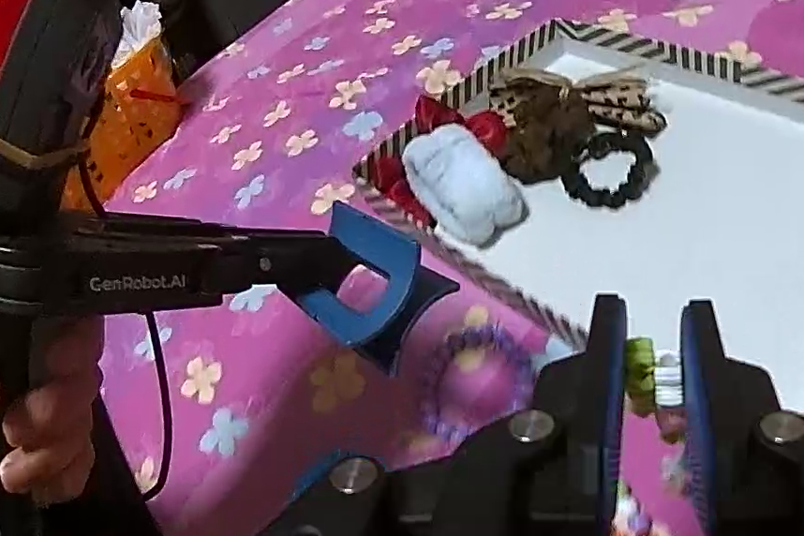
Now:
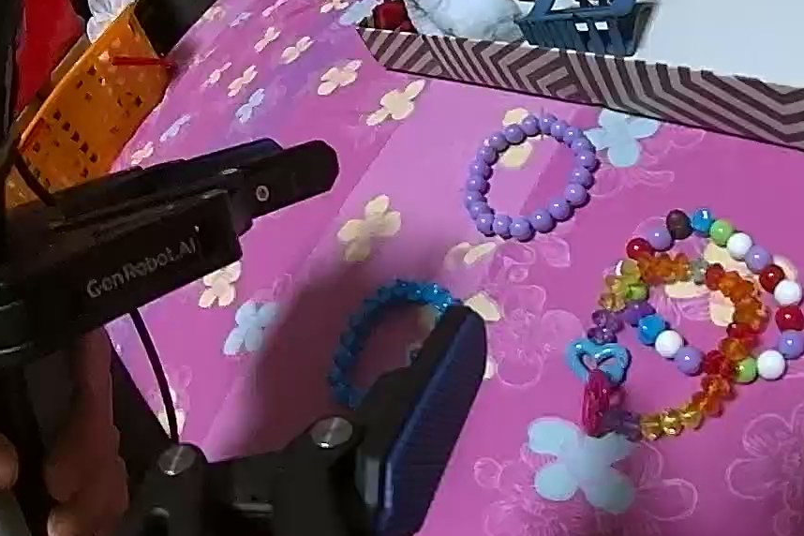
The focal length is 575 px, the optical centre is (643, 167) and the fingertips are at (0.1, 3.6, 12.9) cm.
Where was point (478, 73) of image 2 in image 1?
[452, 262]
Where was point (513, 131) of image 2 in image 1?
[470, 333]
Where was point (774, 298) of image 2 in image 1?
out of view
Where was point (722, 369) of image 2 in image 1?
out of view
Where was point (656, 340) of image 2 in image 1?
out of view
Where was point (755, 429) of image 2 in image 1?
out of view
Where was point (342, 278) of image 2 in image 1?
[308, 421]
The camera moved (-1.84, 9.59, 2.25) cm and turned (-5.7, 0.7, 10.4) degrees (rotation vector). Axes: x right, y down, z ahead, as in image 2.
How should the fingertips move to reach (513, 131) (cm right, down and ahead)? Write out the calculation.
Match in image 1: (470, 333)
Lens distortion: too large to triangulate
Estimated depth ≈ 27.8 cm
Right of the camera = (x - centre x) * depth / focal length = (513 - 643) * 27.8 / 575 = -6.3 cm
Down from the camera = (y - centre y) * depth / focal length = (131 - 167) * 27.8 / 575 = -1.7 cm
From the fingertips = (right, down, depth) - fingertips = (-6.3, -1.7, 27.8) - (0.1, 3.6, 12.9) = (-6.4, -5.3, 14.9) cm
Between the fingers? no
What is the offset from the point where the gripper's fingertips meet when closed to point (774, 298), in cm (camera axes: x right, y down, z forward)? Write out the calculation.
Match in image 1: out of view, so can't triangulate
Estimated depth ≈ 19.4 cm
Right of the camera ≈ 4.6 cm
Down from the camera ≈ 4.6 cm
From the fingertips = (right, down, depth) - fingertips = (4.6, 4.6, 19.4) - (0.1, 3.6, 12.9) = (4.5, 1.0, 6.5) cm
Between the fingers? no
